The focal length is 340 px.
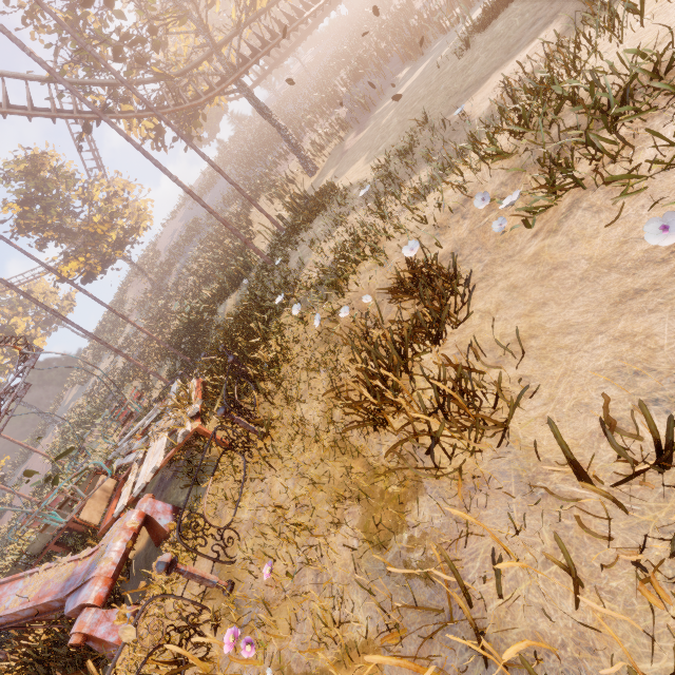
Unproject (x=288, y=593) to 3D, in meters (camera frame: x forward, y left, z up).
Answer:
(2.76, 0.40, -2.09)

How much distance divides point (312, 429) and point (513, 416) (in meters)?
2.43

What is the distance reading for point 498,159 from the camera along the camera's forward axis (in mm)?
3955

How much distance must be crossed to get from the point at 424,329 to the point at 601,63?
338cm

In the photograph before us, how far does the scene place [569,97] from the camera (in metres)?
3.47

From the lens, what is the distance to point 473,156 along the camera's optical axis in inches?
202

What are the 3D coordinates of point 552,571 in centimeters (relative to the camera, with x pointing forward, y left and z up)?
(164, -104, -113)

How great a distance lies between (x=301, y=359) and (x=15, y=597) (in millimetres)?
5593

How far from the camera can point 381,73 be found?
67.0 feet

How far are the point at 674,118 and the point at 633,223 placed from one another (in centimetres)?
81

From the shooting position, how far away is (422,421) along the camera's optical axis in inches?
106

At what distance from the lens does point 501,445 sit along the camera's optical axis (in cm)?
221

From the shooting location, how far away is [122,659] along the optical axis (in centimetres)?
408

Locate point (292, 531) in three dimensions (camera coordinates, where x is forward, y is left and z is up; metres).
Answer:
(3.21, 0.43, -1.84)

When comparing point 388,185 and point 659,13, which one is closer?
point 659,13

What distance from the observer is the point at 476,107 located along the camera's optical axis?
23.0ft

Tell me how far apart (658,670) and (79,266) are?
3742 centimetres

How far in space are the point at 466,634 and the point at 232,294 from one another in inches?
614

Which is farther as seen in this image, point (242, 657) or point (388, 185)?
point (388, 185)

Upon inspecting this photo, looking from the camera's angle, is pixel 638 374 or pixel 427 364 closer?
pixel 638 374

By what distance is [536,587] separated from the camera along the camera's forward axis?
164cm

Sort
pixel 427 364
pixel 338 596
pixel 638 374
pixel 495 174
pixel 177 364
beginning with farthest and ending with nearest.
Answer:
1. pixel 177 364
2. pixel 495 174
3. pixel 427 364
4. pixel 338 596
5. pixel 638 374

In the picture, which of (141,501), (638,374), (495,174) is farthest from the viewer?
(141,501)
